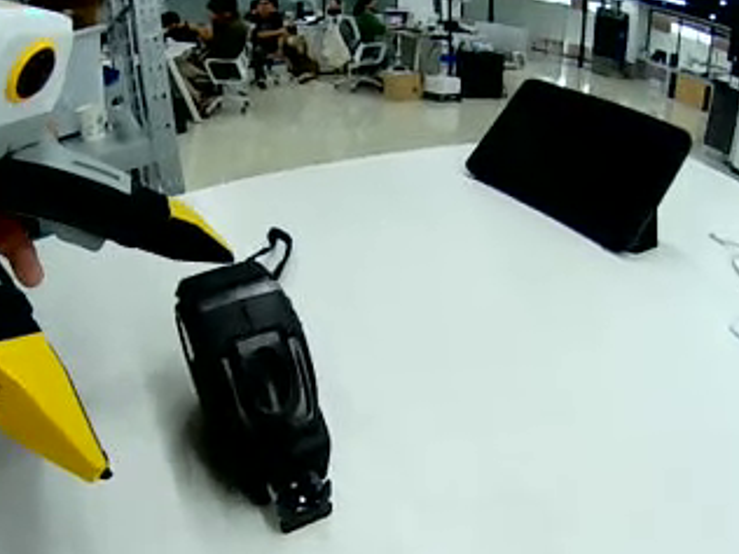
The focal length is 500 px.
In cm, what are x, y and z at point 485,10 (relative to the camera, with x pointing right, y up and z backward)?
(149.0, 325.1, -530.5)

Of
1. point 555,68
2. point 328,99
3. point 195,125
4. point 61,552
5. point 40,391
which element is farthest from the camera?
point 555,68

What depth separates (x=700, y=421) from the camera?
245 millimetres

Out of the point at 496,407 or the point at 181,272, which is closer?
the point at 496,407

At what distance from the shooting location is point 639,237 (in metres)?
0.422

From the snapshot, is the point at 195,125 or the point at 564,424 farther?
the point at 195,125

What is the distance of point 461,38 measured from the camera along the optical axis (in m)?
4.738

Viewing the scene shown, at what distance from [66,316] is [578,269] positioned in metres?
0.403

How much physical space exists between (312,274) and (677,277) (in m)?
0.329

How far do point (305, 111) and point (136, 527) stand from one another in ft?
14.333

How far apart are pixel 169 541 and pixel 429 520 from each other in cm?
11.2

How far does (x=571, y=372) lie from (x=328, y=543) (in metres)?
0.177

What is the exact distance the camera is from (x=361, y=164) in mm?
591

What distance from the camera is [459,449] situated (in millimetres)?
227

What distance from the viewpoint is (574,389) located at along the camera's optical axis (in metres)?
0.266

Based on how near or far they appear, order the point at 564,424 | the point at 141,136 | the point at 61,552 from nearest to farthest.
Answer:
the point at 61,552
the point at 564,424
the point at 141,136

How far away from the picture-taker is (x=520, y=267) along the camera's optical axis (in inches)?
15.14

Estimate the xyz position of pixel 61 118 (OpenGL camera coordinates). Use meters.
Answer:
(-0.689, 0.406, -0.961)

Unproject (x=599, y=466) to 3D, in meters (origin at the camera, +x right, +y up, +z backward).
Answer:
(0.120, -0.089, -0.219)

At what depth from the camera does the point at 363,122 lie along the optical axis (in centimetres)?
379.2

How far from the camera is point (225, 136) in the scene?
141.59 inches

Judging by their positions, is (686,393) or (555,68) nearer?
(686,393)

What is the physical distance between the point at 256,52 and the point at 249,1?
4.146 ft
